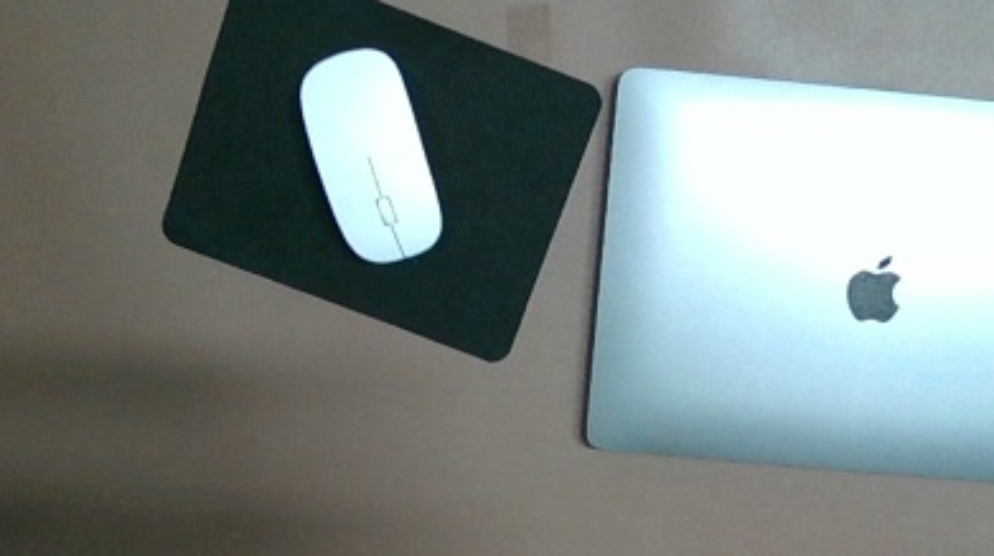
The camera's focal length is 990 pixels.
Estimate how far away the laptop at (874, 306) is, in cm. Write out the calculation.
Real size: about 20.9 cm
Opposite edges: (859, 471), (894, 94)
Apparent size = sqrt((894 - 859)^2 + (471 - 94)^2) = 379 px
Depth = focal length * real size / apparent size = 990 * 20.9 / 379 = 54.6 cm
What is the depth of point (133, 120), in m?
0.537
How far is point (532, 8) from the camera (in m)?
0.524
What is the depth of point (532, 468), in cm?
57.6
